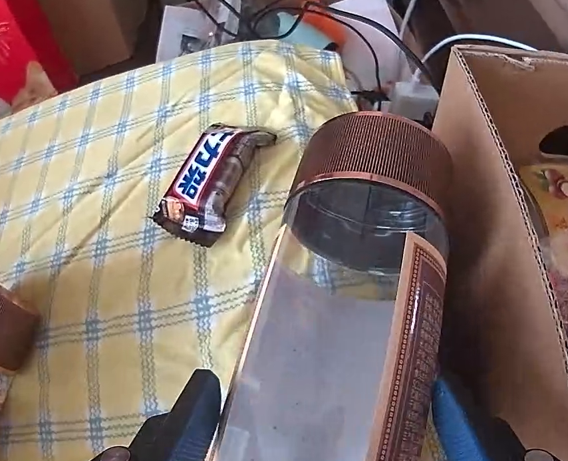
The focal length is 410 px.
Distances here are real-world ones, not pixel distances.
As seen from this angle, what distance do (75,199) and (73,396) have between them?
4.51 inches

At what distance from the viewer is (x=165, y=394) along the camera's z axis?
0.522 ft

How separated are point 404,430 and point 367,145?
0.266 feet

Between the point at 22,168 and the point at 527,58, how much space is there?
1.049 ft

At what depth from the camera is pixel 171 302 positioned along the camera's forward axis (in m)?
0.181

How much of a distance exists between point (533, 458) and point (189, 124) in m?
0.238

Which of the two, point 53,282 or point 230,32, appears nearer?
point 53,282

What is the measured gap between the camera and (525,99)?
18.8 centimetres

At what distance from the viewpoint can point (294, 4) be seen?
21.66 inches

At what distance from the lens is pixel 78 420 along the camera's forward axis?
0.511ft

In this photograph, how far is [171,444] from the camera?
7.9 cm

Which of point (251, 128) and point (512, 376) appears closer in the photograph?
point (512, 376)

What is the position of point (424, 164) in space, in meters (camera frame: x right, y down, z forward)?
(0.042, -0.021, 0.118)

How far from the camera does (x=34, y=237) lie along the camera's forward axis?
0.213 m

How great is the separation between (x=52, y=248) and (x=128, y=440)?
0.117 meters

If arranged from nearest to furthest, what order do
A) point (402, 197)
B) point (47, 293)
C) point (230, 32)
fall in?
1. point (402, 197)
2. point (47, 293)
3. point (230, 32)

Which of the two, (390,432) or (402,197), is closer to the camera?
(390,432)

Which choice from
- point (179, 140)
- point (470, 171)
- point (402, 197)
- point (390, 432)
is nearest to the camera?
point (390, 432)

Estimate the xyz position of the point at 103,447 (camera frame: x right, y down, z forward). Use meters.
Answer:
(-0.082, 0.092, 0.149)

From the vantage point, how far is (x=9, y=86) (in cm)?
47.7

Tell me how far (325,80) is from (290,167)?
0.088 meters

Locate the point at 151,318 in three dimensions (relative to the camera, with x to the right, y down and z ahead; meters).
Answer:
(-0.062, 0.039, 0.178)

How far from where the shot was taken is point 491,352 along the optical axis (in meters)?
0.138
